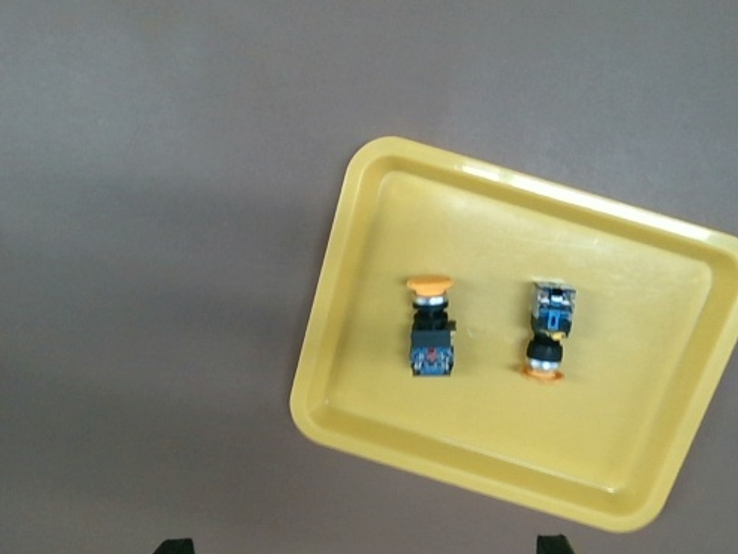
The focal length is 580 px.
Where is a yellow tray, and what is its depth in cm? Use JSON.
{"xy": [589, 448], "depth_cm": 51.3}
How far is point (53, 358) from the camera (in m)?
0.544
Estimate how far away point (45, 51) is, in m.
0.482
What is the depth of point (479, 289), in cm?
49.1
